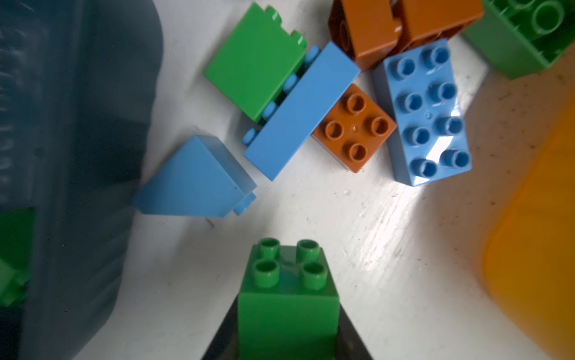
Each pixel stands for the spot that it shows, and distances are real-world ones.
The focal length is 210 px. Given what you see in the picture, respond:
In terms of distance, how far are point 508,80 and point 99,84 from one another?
20.6 cm

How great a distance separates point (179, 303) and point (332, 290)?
0.129m

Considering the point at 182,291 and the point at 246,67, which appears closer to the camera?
the point at 246,67

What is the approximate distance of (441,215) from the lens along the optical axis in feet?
0.446

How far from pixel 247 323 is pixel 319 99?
89 millimetres

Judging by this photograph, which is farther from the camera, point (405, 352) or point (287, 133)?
point (405, 352)

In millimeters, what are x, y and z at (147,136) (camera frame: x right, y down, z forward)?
(-85, -25, 130)

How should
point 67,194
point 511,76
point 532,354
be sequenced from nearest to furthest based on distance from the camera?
point 67,194 < point 511,76 < point 532,354

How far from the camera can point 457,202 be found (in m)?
0.134

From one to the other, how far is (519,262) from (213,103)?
185mm

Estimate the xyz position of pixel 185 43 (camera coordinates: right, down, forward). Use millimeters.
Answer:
(-62, -77, 129)

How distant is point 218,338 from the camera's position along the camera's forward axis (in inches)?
2.69

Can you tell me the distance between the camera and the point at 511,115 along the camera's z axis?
0.126m

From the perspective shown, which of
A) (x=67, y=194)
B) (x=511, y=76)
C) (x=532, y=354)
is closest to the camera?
(x=67, y=194)

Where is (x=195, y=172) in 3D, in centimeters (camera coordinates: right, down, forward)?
(-4.6, -0.4, 10.7)

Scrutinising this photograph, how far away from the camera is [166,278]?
14.9 cm

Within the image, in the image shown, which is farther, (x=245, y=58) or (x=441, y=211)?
(x=441, y=211)

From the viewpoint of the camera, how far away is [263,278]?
2.82 inches

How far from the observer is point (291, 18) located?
0.126 metres

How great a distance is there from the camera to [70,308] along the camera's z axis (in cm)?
10.1

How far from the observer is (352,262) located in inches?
5.60

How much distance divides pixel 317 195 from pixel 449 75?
0.295ft

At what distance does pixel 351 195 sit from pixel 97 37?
0.138 metres
